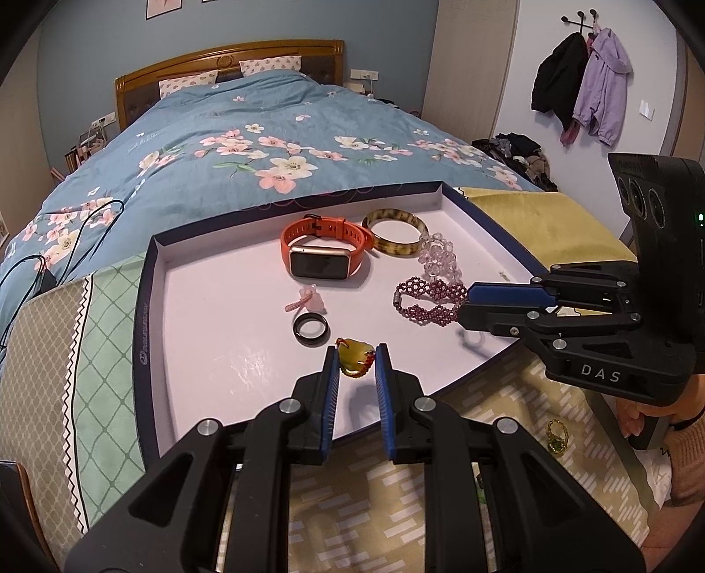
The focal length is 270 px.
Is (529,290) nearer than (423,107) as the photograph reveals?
Yes

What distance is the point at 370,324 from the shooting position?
6.92 inches

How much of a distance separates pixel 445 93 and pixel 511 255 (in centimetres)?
238.0

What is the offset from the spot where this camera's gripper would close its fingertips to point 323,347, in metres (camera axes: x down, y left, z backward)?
(0.004, 0.019, -0.030)

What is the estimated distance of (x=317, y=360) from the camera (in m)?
0.155

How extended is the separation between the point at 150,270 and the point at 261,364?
11.2 centimetres

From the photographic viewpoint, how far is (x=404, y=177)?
0.519 metres

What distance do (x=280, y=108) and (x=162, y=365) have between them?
4.169 feet

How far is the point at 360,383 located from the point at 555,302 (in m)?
0.130

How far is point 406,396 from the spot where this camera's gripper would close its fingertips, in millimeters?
48

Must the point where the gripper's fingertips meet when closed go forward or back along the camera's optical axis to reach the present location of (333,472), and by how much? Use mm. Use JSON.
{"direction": "back", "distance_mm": 19}

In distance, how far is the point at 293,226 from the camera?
0.214 m

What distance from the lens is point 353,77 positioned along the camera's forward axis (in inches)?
70.01

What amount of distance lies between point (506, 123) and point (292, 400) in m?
2.089

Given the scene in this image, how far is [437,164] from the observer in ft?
2.055

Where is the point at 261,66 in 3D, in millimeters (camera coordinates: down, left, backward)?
(-1452, 629, -1298)

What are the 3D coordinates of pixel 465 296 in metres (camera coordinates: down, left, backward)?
(0.009, -0.083, -0.194)

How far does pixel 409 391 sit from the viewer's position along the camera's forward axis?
89 mm

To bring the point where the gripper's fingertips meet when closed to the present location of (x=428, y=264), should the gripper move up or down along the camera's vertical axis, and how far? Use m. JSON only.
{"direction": "up", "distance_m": 0.051}

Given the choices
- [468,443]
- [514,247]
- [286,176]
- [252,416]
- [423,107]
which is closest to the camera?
[468,443]

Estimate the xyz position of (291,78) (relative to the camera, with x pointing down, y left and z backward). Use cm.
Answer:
(-131.1, 41.2, -133.2)

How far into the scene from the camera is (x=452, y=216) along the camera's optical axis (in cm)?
27.9

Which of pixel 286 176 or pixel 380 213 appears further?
pixel 286 176

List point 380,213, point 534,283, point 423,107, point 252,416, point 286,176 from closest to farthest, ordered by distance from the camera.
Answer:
point 252,416
point 534,283
point 380,213
point 286,176
point 423,107

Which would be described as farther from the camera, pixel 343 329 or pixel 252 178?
pixel 252 178

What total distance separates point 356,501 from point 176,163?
613 millimetres

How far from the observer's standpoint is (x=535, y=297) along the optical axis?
0.468ft
